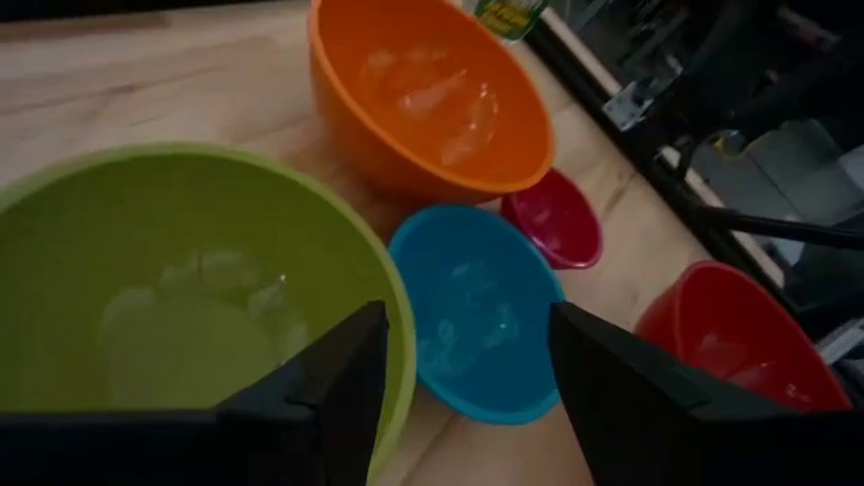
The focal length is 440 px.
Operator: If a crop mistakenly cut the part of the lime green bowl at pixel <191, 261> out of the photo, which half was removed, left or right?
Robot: Left.
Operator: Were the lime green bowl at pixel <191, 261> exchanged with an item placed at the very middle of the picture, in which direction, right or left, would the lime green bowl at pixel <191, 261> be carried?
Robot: Right.
